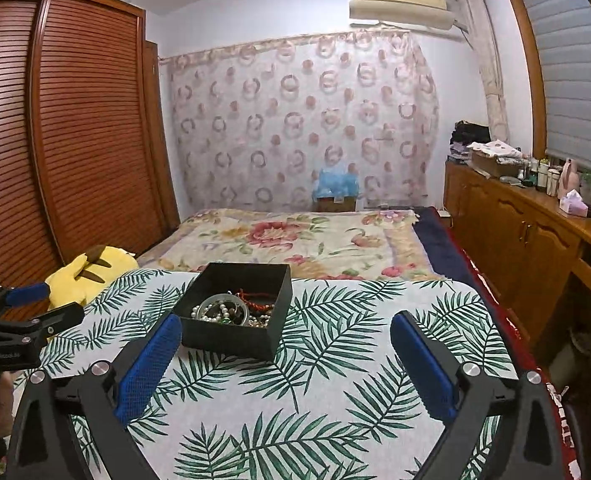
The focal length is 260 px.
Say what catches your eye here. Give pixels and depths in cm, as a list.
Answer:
- jewelry [233, 310]: 33.2 cm

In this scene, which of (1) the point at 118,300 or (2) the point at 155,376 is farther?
(1) the point at 118,300

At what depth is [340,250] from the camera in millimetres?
1102

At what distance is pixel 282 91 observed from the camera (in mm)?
1858

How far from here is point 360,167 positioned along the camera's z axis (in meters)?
2.046

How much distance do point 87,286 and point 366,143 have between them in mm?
2052

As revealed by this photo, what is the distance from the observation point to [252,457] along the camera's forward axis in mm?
167

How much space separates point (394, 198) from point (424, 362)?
2.186 m

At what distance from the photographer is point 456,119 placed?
5.619ft

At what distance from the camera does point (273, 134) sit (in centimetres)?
202.1

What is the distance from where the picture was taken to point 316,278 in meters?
0.902

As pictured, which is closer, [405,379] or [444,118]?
[405,379]

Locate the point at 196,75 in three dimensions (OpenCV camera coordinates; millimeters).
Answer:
(-863, -1461, 1832)

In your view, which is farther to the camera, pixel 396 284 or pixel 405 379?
pixel 396 284

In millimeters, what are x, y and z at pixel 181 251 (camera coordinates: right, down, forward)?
(-520, 50, 1108)

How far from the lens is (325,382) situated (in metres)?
0.244

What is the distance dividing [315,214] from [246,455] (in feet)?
4.465

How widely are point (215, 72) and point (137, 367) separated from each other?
2.379 m
